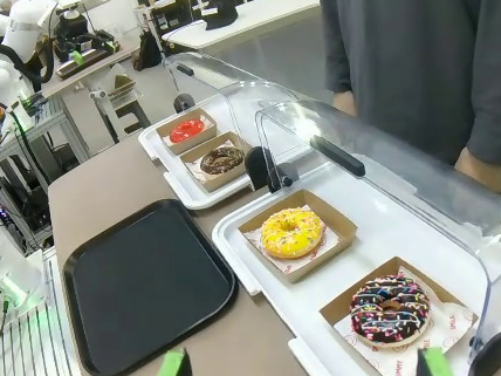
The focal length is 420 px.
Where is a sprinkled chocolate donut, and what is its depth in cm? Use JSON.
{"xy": [389, 309], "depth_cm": 45.8}
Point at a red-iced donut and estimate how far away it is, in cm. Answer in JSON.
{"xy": [189, 128], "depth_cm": 96.6}
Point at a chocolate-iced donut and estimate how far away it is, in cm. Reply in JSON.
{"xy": [222, 159], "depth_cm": 81.7}
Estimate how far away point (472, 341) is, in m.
0.37
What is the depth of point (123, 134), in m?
2.50
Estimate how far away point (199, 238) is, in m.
0.69
